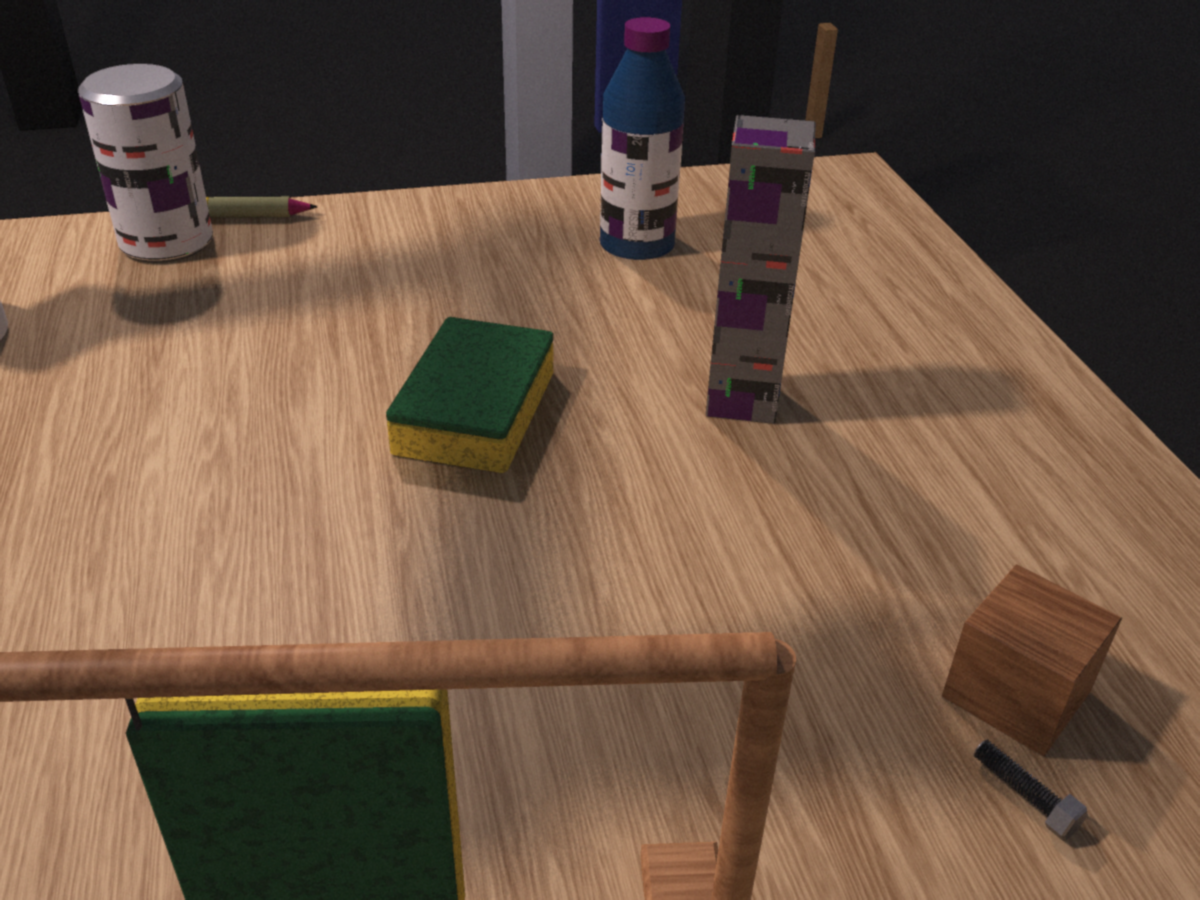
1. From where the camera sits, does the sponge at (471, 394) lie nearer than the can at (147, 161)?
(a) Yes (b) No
a
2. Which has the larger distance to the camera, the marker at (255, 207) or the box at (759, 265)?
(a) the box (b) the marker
b
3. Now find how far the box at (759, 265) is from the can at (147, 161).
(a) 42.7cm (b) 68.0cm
a
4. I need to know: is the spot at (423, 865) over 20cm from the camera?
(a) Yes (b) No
a
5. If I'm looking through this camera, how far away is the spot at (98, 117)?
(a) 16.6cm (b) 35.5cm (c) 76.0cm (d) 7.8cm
c
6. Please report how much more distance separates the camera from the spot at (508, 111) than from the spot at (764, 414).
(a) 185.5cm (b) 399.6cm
a
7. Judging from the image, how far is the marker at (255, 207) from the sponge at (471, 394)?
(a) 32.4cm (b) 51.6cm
a
